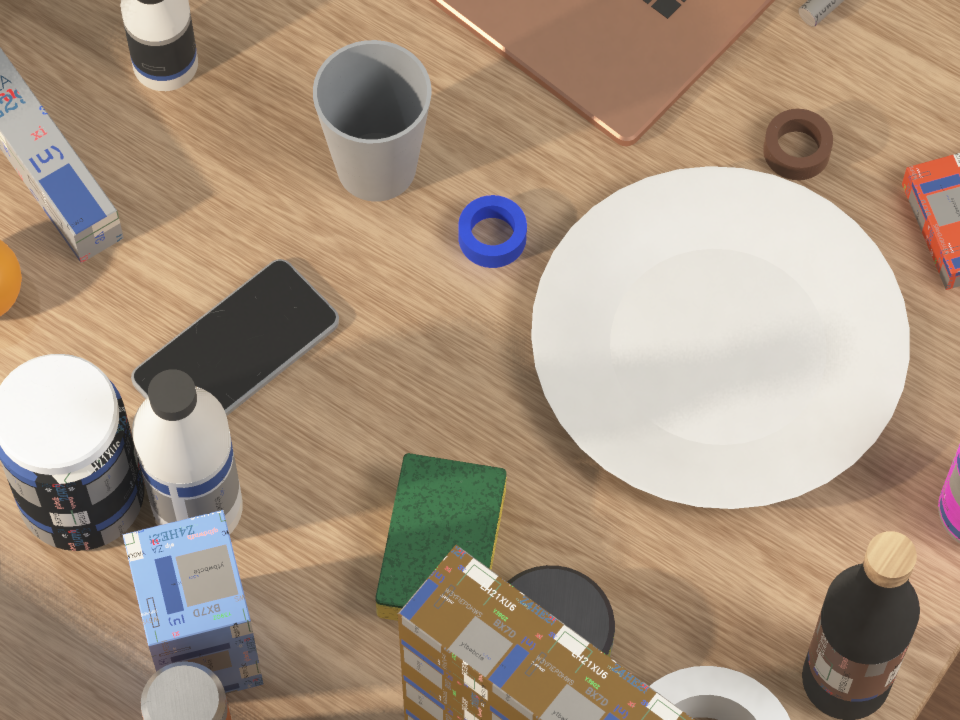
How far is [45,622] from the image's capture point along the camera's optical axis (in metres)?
1.973

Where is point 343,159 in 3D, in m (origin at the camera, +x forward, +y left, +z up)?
(2.050, 0.096, 0.141)

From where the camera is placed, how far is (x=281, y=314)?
206.1 cm

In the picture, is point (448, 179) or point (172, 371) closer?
point (172, 371)

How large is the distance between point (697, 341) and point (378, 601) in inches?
11.96

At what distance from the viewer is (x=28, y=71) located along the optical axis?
2.153 metres

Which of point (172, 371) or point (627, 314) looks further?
point (627, 314)

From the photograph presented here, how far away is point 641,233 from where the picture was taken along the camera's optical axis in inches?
82.11

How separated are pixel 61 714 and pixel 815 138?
0.684m

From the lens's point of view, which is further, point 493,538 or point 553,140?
point 553,140

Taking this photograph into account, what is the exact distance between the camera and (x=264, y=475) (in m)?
2.019

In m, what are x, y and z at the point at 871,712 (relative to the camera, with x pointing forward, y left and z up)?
(1.943, -0.261, -0.235)

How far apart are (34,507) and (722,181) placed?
0.546 m

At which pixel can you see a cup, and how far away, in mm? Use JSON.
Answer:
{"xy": [373, 108], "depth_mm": 2103}

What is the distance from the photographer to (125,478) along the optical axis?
6.349ft

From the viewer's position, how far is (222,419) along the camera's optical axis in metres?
1.882

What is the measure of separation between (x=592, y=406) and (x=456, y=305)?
0.128 meters

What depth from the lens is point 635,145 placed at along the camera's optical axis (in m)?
2.129
